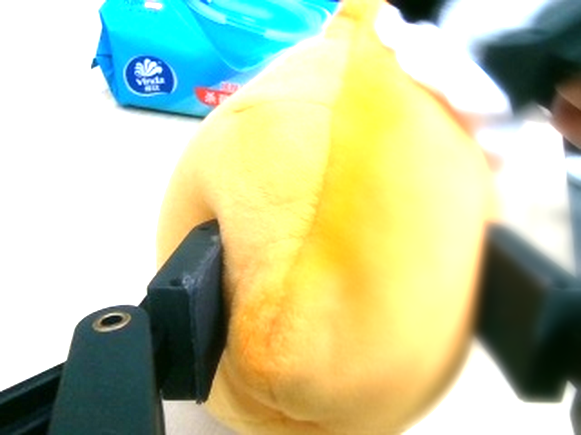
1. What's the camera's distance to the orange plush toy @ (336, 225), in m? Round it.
0.07
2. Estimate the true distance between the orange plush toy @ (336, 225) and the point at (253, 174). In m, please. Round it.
0.02
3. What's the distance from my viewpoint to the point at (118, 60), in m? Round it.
0.27
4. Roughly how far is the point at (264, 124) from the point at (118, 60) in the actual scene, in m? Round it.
0.24
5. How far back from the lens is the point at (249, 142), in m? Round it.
0.08
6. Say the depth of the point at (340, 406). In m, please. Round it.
0.07
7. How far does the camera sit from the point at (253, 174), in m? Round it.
0.08
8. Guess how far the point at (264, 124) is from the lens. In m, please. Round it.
0.08
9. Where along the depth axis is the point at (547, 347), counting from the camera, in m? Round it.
0.06
